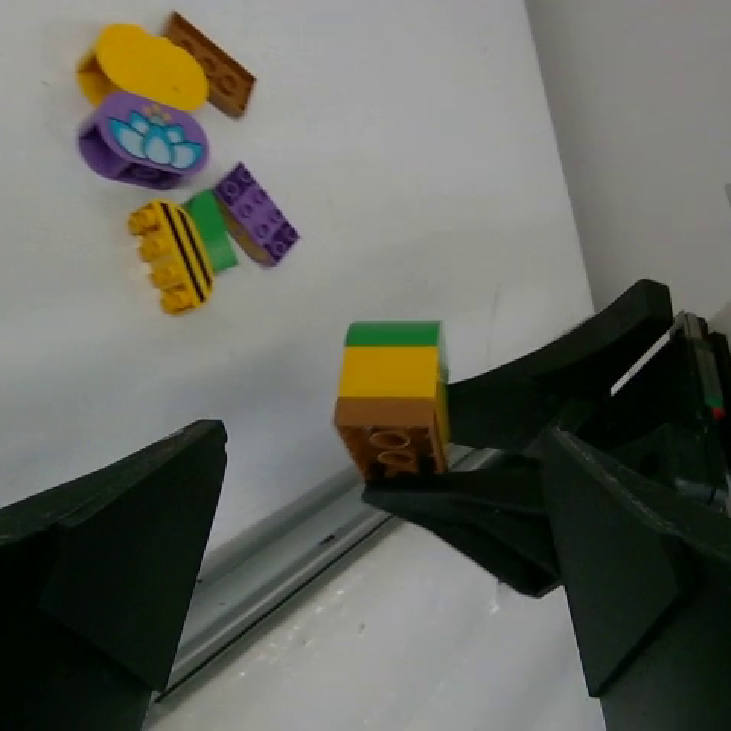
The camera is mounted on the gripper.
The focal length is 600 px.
Cutting a strip off one side of this photo to lose the yellow lego at (171, 244) but keep the yellow brick at (375, 372), which side should I cut, left or right? Answer: left
Lowering the maximum range of a depth filter until one of the yellow brick at (375, 372) or the purple lego at (137, 140) is dropped, which goes first? Answer: the purple lego
Would a line sliding down from the top of the photo reach the green curved brick at (201, 206) before the yellow brick at (375, 372)? Answer: yes
In a horizontally flipped copy of this photo, which side of the green curved brick at (201, 206) would the yellow brick at (375, 372) be on: left or right? Answer: left
If two balls were rolled at equal speed straight from the camera, one to the yellow brick at (375, 372) and one to the purple lego at (137, 140), which object would be hit later, the purple lego at (137, 140) or the yellow brick at (375, 372)? Answer: the purple lego
